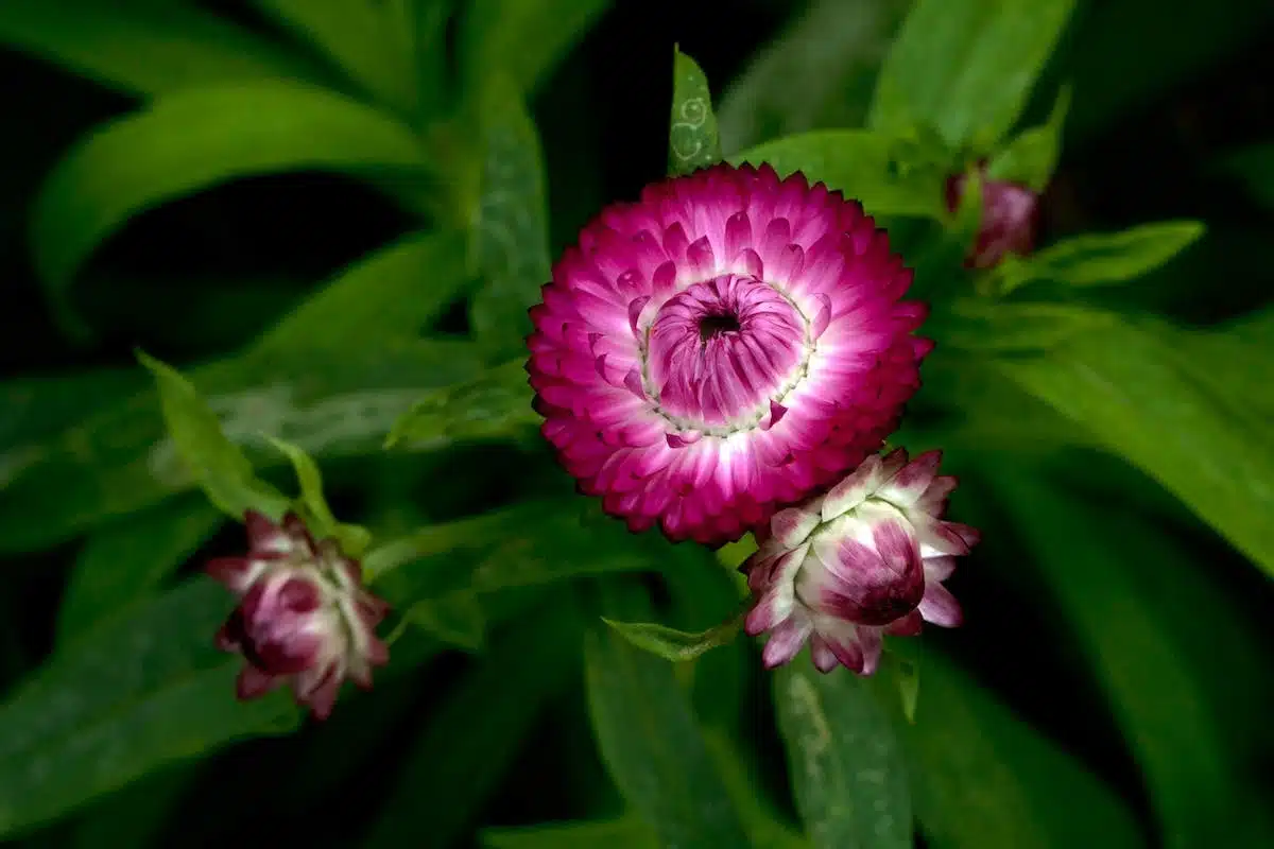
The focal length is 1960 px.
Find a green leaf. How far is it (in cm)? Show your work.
Position in the image: (203, 160)
Edge pixels: (34, 214), (406, 126)
Apparent span = sqrt((406 - 34)**2 + (214 - 126)**2) = 382 px
Physical span ~ 6.6 cm
Distance = focal length * physical span / apparent span = 1960 * 6.6 / 382 = 33.9 cm
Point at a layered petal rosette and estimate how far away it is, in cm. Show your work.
Position in the image: (722, 349)
Edge pixels: (550, 440), (898, 257)
Apparent span = sqrt((898 - 550)**2 + (440 - 257)**2) = 393 px
Physical span ~ 4.7 cm
Distance = focal length * physical span / apparent span = 1960 * 4.7 / 393 = 23.4 cm
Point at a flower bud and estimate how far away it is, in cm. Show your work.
Position in the image: (859, 564)
Edge pixels: (762, 656), (953, 485)
Apparent span = sqrt((953 - 762)**2 + (656 - 485)**2) = 256 px
Physical span ~ 3.1 cm
Distance = focal length * physical span / apparent span = 1960 * 3.1 / 256 = 23.7 cm
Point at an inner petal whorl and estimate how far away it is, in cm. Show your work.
Position in the image: (724, 352)
Edge pixels: (657, 402), (790, 301)
Apparent span = sqrt((790 - 657)**2 + (402 - 301)**2) = 167 px
Physical span ~ 2.0 cm
Distance = focal length * physical span / apparent span = 1960 * 2.0 / 167 = 23.5 cm
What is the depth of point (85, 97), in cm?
42.9
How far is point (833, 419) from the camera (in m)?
0.23
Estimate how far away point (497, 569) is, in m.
0.27
